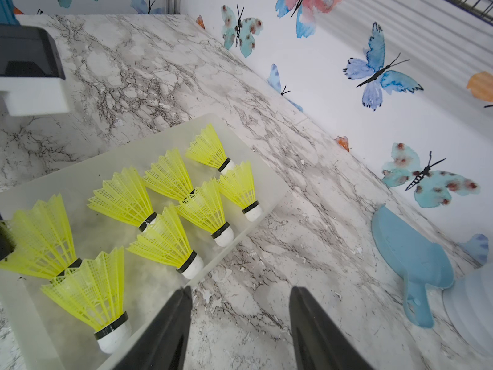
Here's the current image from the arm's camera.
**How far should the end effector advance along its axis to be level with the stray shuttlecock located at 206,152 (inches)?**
8.6 in

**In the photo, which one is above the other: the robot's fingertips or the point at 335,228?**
The point at 335,228

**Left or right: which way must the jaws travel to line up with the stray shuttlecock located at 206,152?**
Left

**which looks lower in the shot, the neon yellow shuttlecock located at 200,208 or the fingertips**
The fingertips

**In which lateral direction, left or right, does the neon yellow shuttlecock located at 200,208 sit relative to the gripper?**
Left

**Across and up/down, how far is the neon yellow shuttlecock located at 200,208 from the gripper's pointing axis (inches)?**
Left by 1.7 in; down by 1.7 in

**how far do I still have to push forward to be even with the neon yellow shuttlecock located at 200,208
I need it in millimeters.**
140 mm

